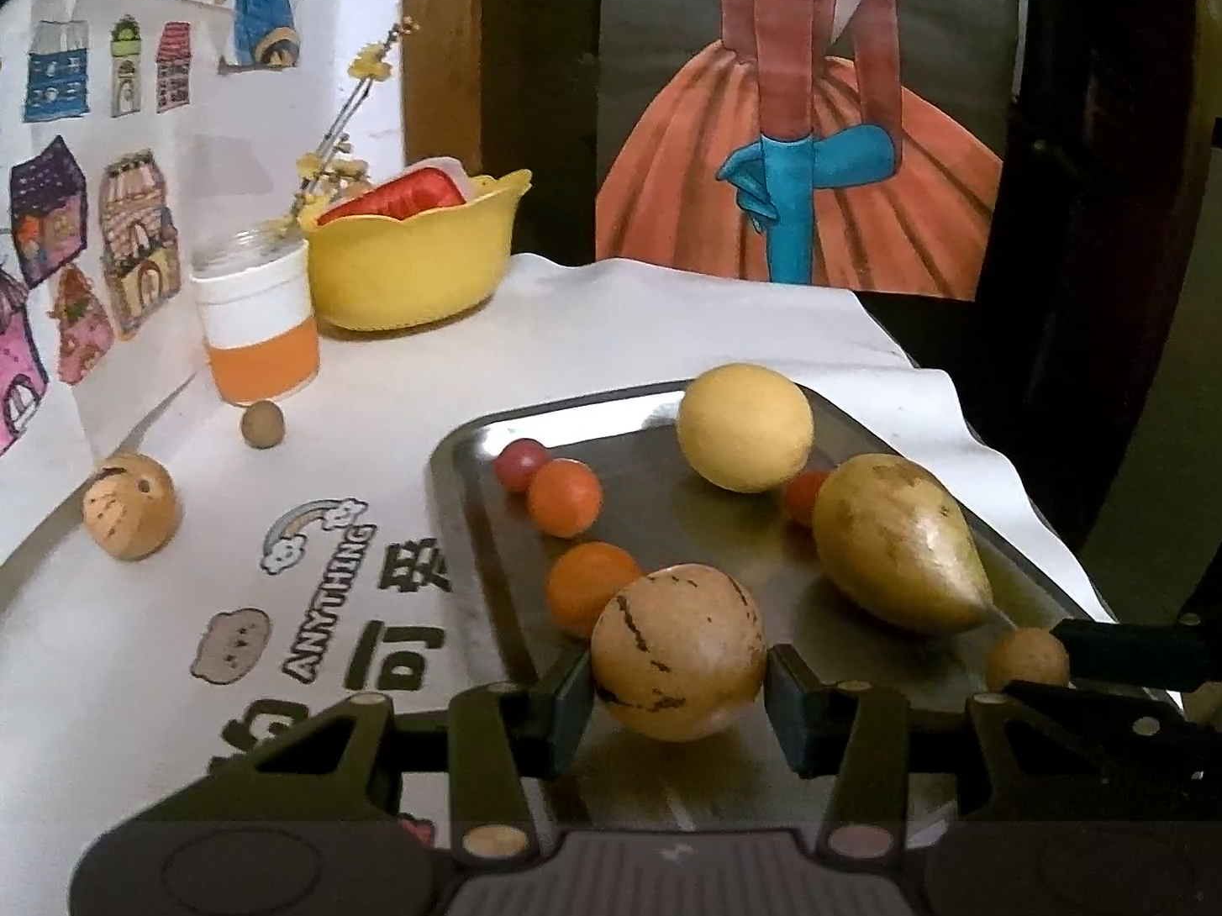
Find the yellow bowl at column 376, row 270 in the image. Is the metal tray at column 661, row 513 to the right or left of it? right
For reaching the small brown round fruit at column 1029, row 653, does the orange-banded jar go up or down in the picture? down
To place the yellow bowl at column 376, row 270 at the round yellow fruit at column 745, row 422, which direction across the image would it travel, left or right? right
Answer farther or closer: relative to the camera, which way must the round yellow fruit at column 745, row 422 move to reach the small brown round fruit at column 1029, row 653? closer
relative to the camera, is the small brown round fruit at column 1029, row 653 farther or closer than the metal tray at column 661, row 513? closer
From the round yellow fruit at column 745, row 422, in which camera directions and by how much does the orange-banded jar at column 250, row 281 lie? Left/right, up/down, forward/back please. 28.2 cm left, 10.0 cm up, 4.0 cm forward
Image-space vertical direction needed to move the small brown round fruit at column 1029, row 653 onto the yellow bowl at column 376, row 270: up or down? up
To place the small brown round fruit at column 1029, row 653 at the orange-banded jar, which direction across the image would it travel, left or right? left
